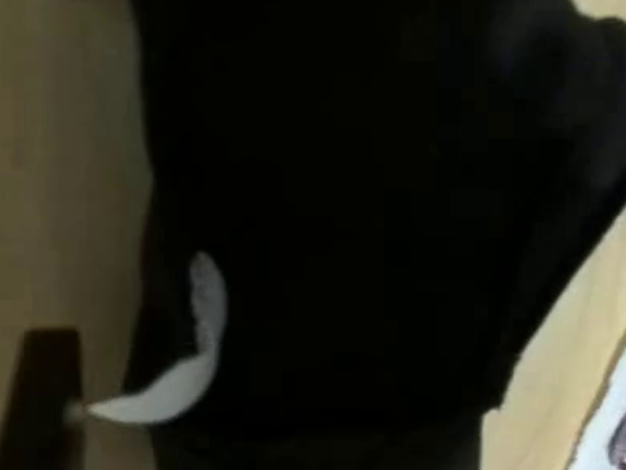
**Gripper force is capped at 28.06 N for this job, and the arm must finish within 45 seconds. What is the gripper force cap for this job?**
28.06 N

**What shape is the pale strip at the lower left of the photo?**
It is curved like a hook or a letter J.

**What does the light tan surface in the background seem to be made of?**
Wood or wood-look material

**The spot at (354, 126) is how far from the camera? No need to be exact. Tell me briefly.**
Somewhere near 197 mm.

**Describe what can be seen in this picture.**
A large black item lies on a light tan surface, with a curved whitish strip and a dark brown piece at the lower left and part of a white item at the right edge.

